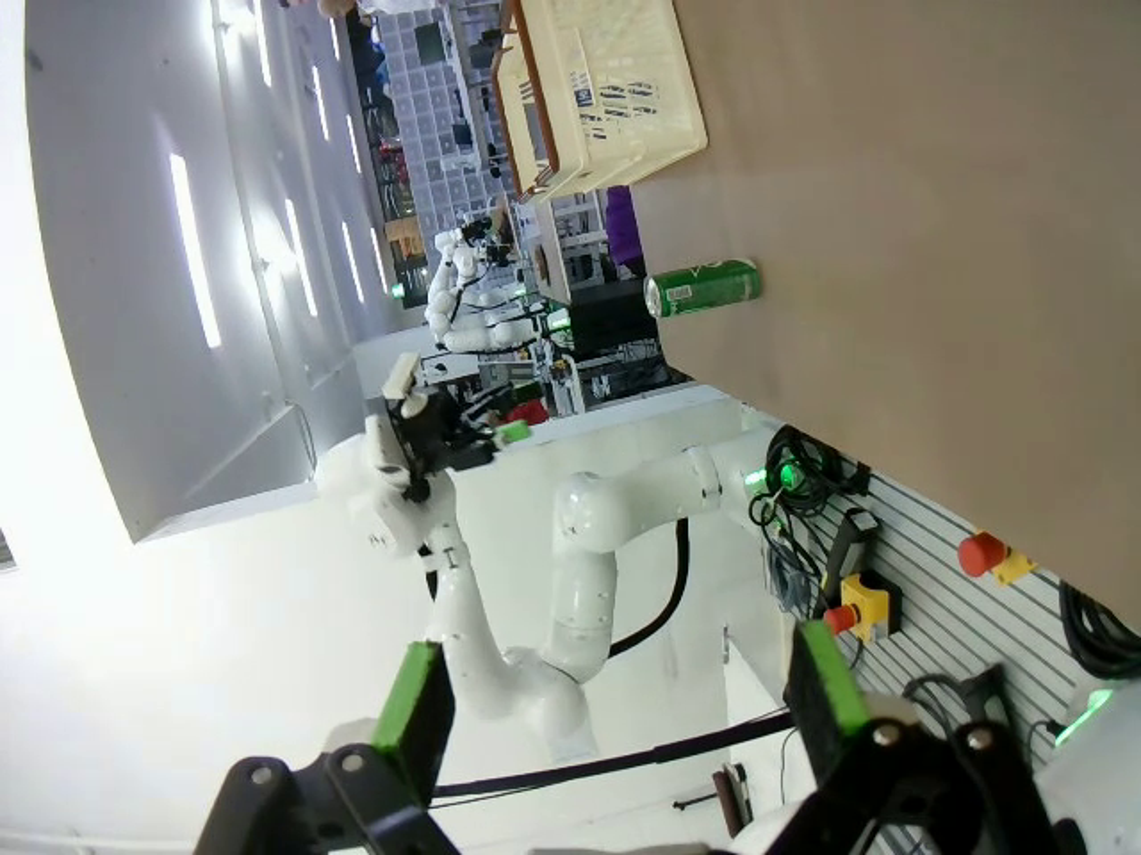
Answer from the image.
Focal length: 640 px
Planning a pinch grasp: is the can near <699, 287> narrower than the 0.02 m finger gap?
no
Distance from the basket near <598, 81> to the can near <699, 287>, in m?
0.288
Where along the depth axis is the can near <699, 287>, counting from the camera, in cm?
70.9
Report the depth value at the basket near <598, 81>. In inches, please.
27.5
